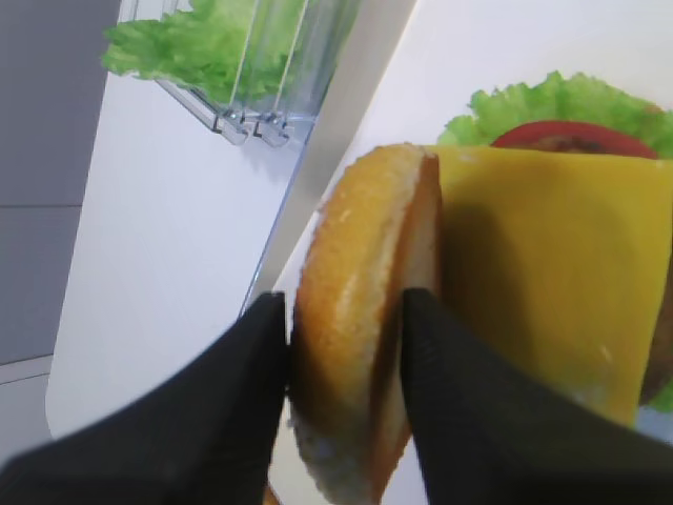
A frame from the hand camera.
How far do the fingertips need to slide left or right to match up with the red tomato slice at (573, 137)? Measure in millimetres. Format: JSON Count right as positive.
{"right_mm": 72}

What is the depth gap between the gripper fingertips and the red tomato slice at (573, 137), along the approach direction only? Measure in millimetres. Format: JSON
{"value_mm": 56}

